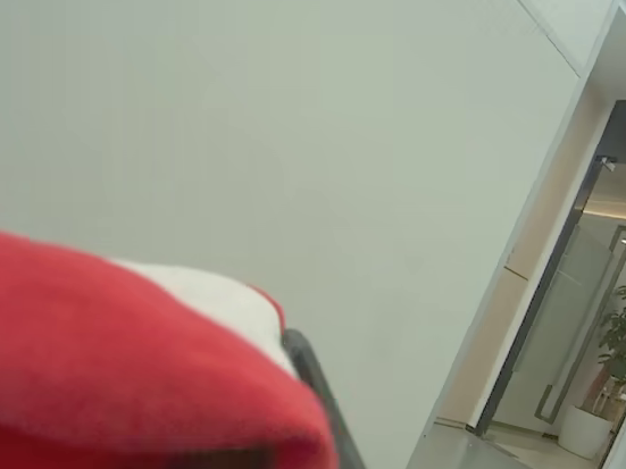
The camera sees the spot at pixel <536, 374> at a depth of 4.17 meters.
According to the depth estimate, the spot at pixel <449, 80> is 0.90 meters from the camera.
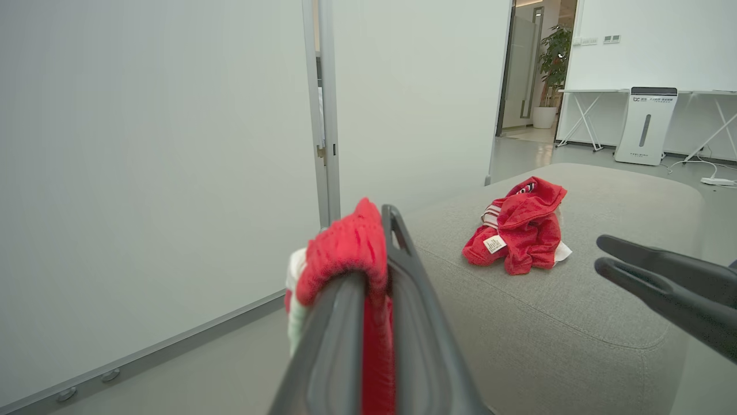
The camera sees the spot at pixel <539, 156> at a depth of 3.04 meters.
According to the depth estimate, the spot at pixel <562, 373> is 0.38 meters from the camera.
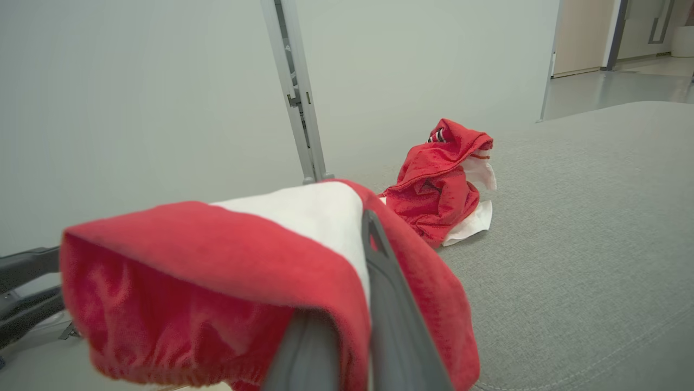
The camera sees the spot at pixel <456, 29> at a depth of 0.83 meters.
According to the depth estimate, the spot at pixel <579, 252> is 0.29 meters from the camera.
